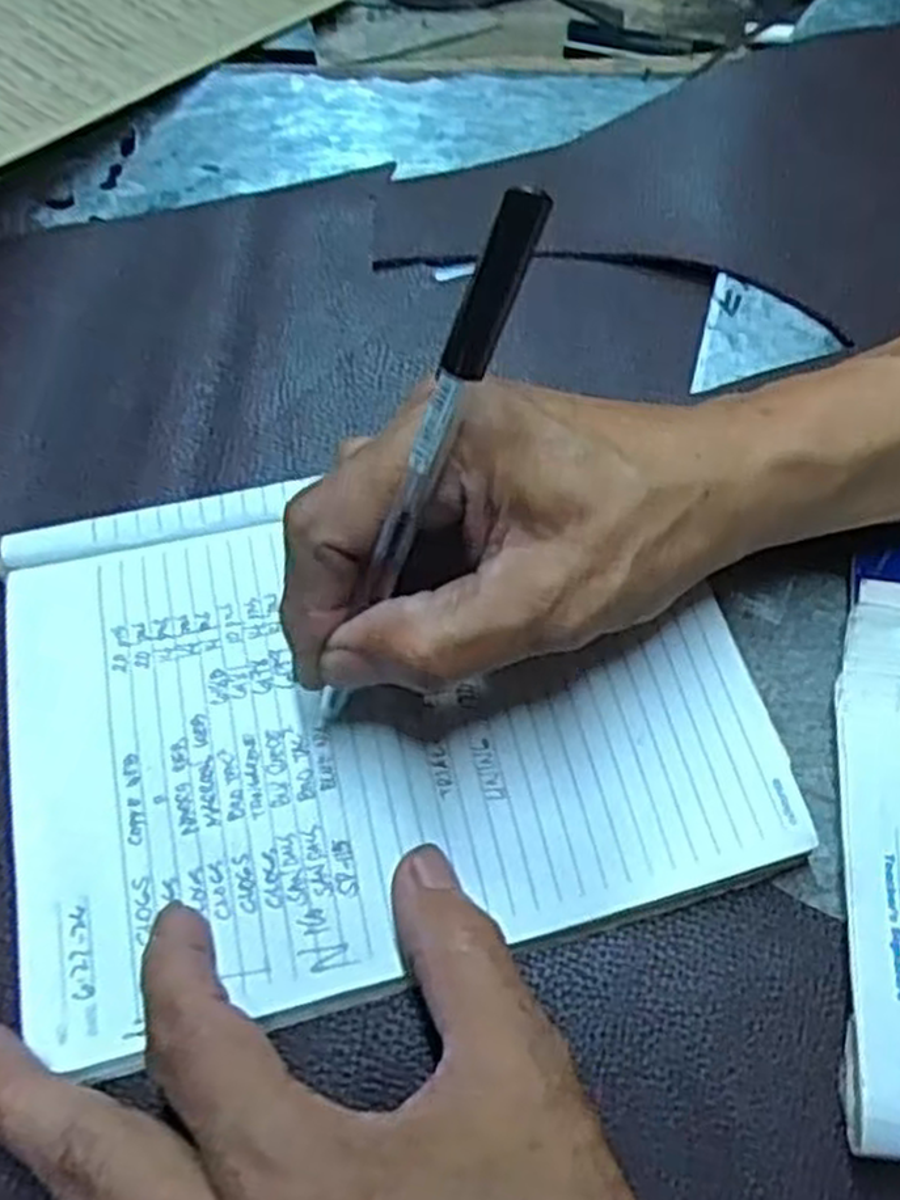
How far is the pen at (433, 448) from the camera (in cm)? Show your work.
Edges: (536, 191), (324, 723)
Actual size across the view ≈ 13.3 cm
Size in pixels = sqrt((536 - 324)^2 + (723 - 191)^2) = 573 px
Focal length ≈ 1000 px
Distance from the camera = focal length * actual size / size in pixels = 1000 * 13.3 / 573 = 23.2 cm
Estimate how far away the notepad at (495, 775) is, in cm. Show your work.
Edges: (12, 800), (805, 800)
Actual size across the view ≈ 22.1 cm
Size in pixels = 805 - 12 = 793 px
Distance from the camera = focal length * actual size / size in pixels = 1000 * 22.1 / 793 = 27.9 cm
